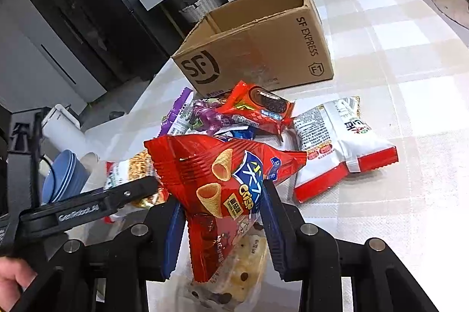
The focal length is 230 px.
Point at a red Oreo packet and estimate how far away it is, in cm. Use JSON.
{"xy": [250, 105], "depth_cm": 26.7}
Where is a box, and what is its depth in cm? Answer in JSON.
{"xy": [265, 38], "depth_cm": 27.8}
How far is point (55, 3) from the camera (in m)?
2.033
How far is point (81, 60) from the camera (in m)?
2.772
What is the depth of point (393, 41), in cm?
27.4
